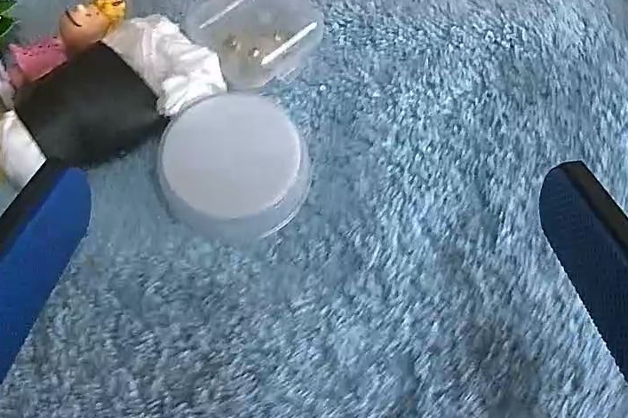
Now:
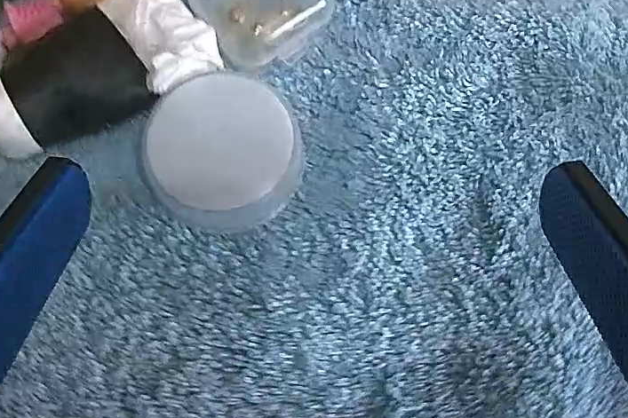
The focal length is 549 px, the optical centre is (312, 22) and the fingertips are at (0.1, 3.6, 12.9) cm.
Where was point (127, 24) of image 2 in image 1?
[134, 54]
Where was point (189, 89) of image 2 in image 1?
[198, 110]
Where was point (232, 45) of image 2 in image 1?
[232, 69]
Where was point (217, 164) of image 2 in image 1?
[230, 178]
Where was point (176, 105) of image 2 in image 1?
[186, 126]
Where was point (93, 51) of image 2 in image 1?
[100, 83]
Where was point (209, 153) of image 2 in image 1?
[222, 169]
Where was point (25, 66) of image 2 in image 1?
[34, 101]
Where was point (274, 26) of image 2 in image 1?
[269, 50]
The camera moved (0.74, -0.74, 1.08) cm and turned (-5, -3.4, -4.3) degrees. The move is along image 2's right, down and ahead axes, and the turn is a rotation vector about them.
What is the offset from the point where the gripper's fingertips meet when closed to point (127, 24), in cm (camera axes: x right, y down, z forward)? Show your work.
Match in image 1: (134, 54)
Lens distortion: small
With the camera's turn undone = (134, 54) rotated by (5, 3.4, 4.3) degrees = (169, -6)
Disparity in x = 169 − 127 = 42 px
Pixels from centre = 169 − 312 = -143 px
Depth = (focal length × move right − pixels from centre × move ahead) ÷ disparity = (549 × 0.74 − (-143) × 1.08) ÷ 42 = (406.26 − (-154.44)) ÷ 42 = 560.7 ÷ 42 = 13.4 cm
Right of the camera ≈ -4.7 cm
Down from the camera ≈ 0.0 cm
From the fingertips = (right, down, depth) − fingertips = (-4.7, 0.0, 13.4) − (0.1, 3.6, 12.9) = (-4.8, -3.6, 0.5) cm
Is that point where the fingertips would close? no
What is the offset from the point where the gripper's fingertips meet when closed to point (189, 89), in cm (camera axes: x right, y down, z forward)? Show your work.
Match in image 1: (198, 110)
Lens distortion: small
With the camera's turn undone = (198, 110) rotated by (5, 3.4, 4.3) degrees = (228, 53)
Disparity in x = 228 − 189 = 39 px
Pixels from centre = 228 − 312 = -84 px
Depth = (focal length × move right − pixels from centre × move ahead) ÷ disparity = (549 × 0.74 − (-84) × 1.08) ÷ 39 = (406.26 − (-90.72)) ÷ 39 = 496.98 ÷ 39 = 12.7 cm
Right of the camera = (x − centre x) × depth ÷ focal length = (189 − 312) × 12.7 ÷ 549 = -2.8 cm
Down from the camera = (y − centre y) × depth ÷ focal length = (89 − 22) × 12.7 ÷ 549 = 1.5 cm
From the fingertips = (right, down, depth) − fingertips = (-2.8, 1.5, 12.7) − (0.1, 3.6, 12.9) = (-2.9, -2.1, -0.2) cm
Is that point where the fingertips would close? no
